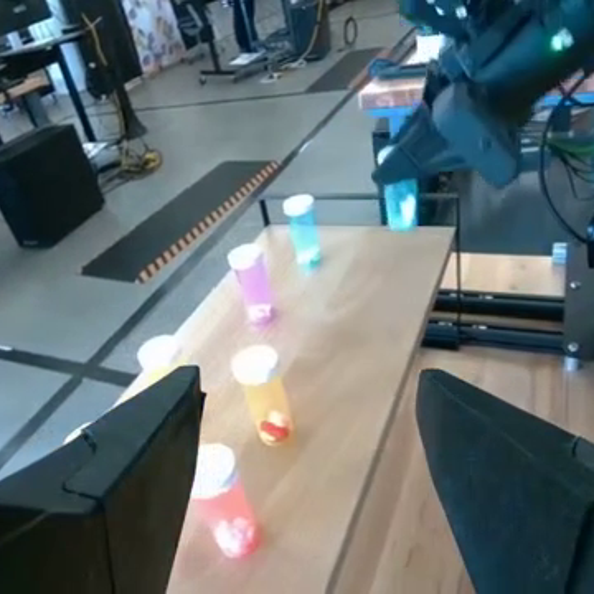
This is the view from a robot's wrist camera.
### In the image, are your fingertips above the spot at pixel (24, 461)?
yes

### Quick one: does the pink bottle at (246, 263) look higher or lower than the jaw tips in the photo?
higher

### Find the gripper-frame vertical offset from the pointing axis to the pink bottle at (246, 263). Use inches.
down 2.2

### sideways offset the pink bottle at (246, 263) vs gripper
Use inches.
left 1.2

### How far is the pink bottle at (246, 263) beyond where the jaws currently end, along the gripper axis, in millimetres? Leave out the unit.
298

